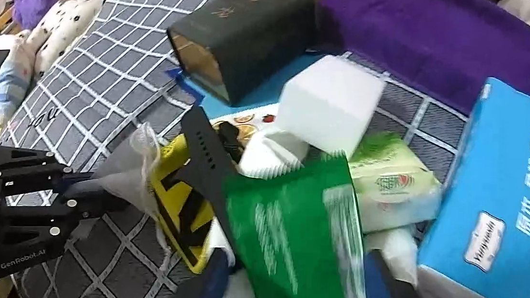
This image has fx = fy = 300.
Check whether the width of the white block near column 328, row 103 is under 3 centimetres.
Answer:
No
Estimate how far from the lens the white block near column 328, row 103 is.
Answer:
About 15.6 centimetres
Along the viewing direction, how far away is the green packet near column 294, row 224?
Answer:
About 11.7 centimetres
